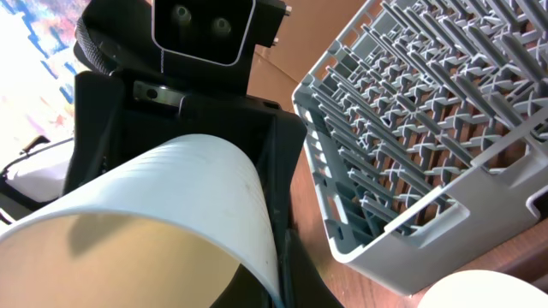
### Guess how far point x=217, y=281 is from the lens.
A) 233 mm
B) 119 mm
B

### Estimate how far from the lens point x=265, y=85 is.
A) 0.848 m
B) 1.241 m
A

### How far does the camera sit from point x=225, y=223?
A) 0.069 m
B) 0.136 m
A

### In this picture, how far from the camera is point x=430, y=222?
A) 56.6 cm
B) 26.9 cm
B

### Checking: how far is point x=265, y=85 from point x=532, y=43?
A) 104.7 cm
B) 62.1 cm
B

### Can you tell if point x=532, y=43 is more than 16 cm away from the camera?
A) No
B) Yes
B

